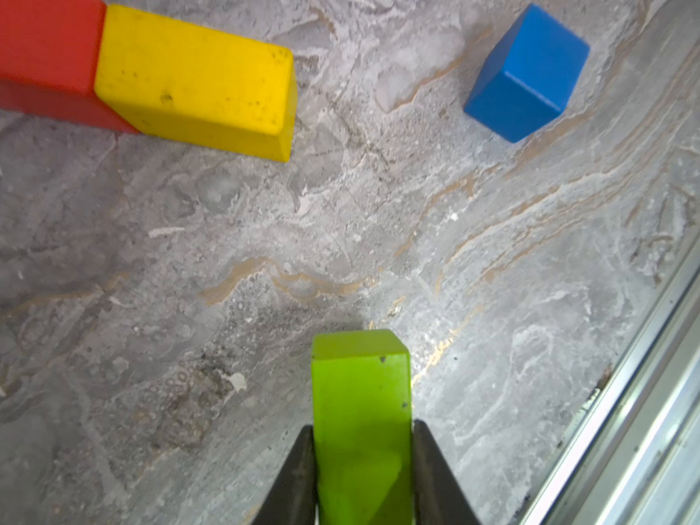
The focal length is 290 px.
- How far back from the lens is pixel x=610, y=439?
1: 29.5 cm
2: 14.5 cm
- 2
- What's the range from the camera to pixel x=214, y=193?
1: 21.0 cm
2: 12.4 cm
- 2
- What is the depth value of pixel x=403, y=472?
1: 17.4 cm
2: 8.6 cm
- 2
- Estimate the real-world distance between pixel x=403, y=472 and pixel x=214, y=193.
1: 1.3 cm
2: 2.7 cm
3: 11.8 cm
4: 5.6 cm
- 3
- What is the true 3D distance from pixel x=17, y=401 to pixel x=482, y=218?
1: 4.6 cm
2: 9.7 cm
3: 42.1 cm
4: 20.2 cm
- 4
